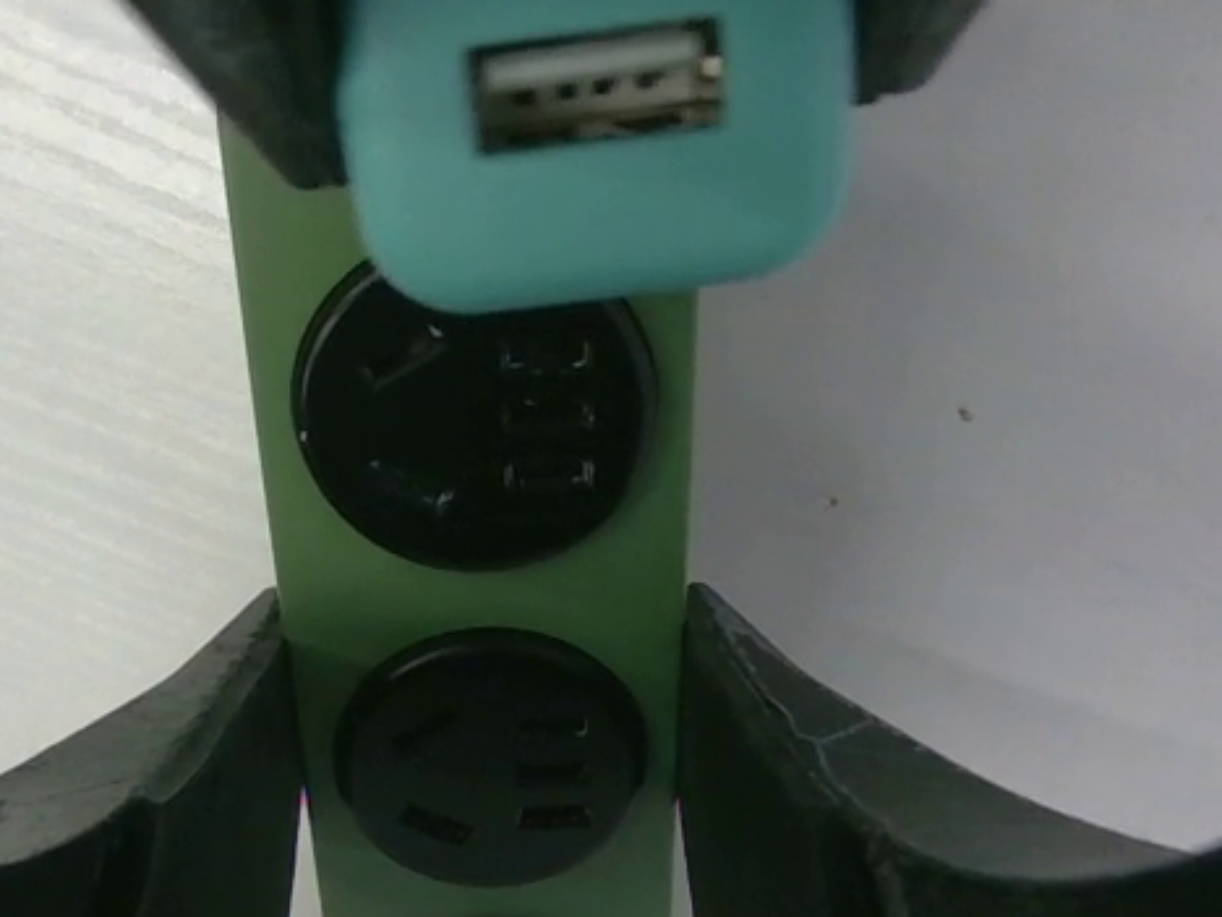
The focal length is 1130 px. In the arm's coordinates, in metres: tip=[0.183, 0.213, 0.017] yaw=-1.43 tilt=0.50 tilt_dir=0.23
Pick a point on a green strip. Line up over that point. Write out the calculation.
Green strip: pixel (594, 599)
Where the gripper would land: (488, 601)
Offset right in the picture ≈ 0.013 m
Offset up in the picture ≈ 0.013 m
Picture right, in the arm's axes = (cos(yaw), sin(yaw)) = (cos(-1.43), sin(-1.43)) = (0.140, -0.990)
Picture up, in the arm's axes = (-sin(yaw), cos(yaw)) = (0.990, 0.140)
Move = offset right · picture right + offset up · picture up = 0.013 · (0.140, -0.990) + 0.013 · (0.990, 0.140) = (0.015, -0.011) m
Target = tip + move = (0.183, 0.213) + (0.015, -0.011) = (0.198, 0.202) m
Length of the move = √(0.015² + (-0.011)²) = 0.019 m
Lined up before the move (within 0.02 m)? 0.019 < 0.02, so yes
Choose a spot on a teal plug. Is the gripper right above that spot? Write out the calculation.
Teal plug: pixel (594, 84)
Where the gripper would land: (488, 601)
Offset right in the picture ≈ 0.011 m
Offset up in the picture ≈ 0.069 m
Picture right, in the arm's axes = (cos(yaw), sin(yaw)) = (cos(-1.43), sin(-1.43)) = (0.140, -0.990)
Picture up, in the arm's axes = (-sin(yaw), cos(yaw)) = (0.990, 0.140)
Move = offset right · picture right + offset up · picture up = 0.011 · (0.140, -0.990) + 0.069 · (0.990, 0.140) = (0.070, -0.001) m
Target = tip + move = (0.183, 0.213) + (0.070, -0.001) = (0.253, 0.212) m
Length of the move = √(0.070² + (-0.001)²) = 0.070 m
Lined up (within 0.02 m)? 0.070 ≥ 0.02, so no
